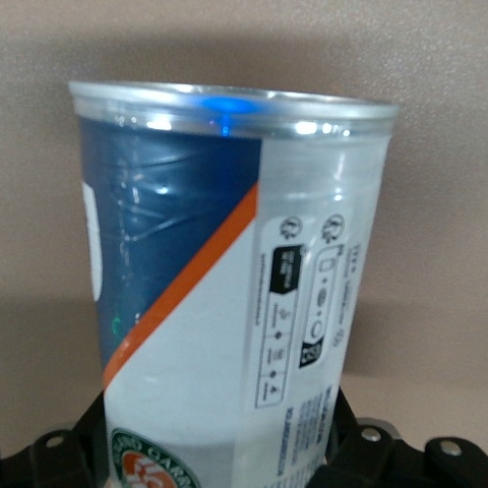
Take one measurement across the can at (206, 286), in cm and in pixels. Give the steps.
Real size ~ 7.3 cm
Edge pixels: (93, 284), (357, 289)
Size in the image = sqrt((357 - 93)**2 + (289 - 284)**2) = 264 px
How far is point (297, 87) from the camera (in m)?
0.13
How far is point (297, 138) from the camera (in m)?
0.08
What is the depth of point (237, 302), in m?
0.09
